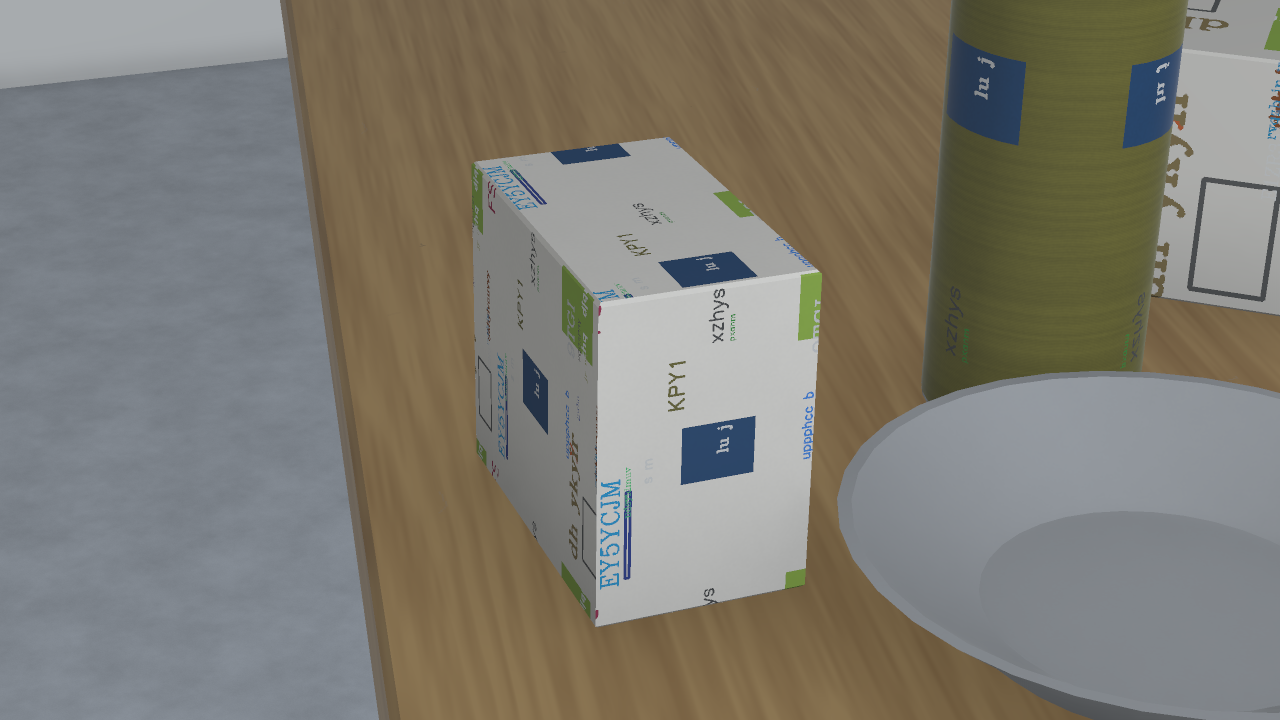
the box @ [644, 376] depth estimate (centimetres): 46
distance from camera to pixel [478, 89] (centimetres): 78
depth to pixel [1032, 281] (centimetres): 53
